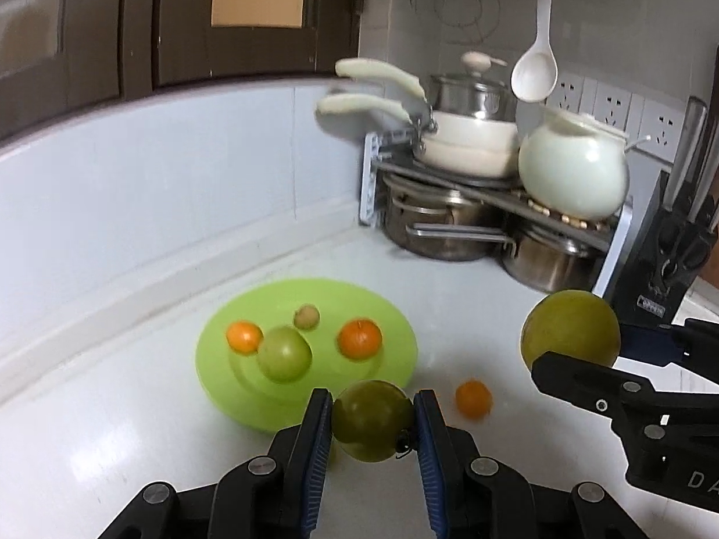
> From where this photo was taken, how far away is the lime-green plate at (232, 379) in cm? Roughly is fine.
31
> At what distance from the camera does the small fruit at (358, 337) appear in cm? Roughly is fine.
34
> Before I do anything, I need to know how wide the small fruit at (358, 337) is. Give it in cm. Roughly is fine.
4
